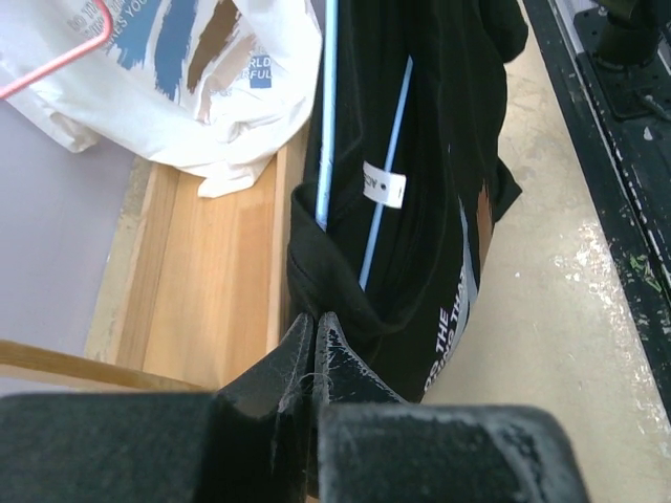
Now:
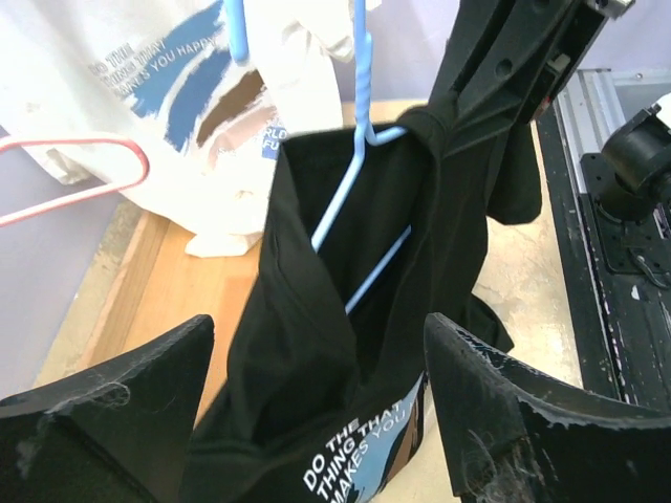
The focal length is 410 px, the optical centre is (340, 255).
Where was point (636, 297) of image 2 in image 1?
[649, 137]
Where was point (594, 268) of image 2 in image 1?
[602, 121]
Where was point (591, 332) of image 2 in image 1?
[607, 184]
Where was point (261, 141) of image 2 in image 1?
[248, 73]
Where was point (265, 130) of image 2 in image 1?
[249, 61]
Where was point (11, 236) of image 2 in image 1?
[37, 204]
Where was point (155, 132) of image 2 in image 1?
[145, 83]
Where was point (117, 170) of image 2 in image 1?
[119, 125]
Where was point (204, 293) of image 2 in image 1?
[222, 229]
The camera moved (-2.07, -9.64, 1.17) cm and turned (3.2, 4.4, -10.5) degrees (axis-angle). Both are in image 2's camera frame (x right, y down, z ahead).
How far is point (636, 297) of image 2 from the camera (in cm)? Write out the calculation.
Match in image 1: (649, 137)
Lens distortion: small
Corrected for the turn = (649, 137) rotated by (-3.2, -4.4, 10.5) degrees = (613, 218)
Disparity in y = 218 - 297 = -79 px
Pixels from centre = 218 - 255 = -37 px
Depth = (focal length * move down - pixels from centre * move ahead) / disparity = (410 * (-9.64) - (-37) * 1.17) / (-79) = (-3952.4 - (-43.29)) / (-79) = -3909.11 / (-79) = 49.5 cm
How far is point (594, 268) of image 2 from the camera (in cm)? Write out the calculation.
Match in image 1: (602, 121)
Lens distortion: small
Corrected for the turn = (602, 121) rotated by (-3.2, -4.4, 10.5) degrees = (573, 195)
Disparity in y = 195 - 268 = -73 px
Pixels from centre = 195 - 255 = -60 px
Depth = (focal length * move down - pixels from centre * move ahead) / disparity = (410 * (-9.64) - (-60) * 1.17) / (-73) = (-3952.4 - (-70.2)) / (-73) = -3882.2 / (-73) = 53.2 cm
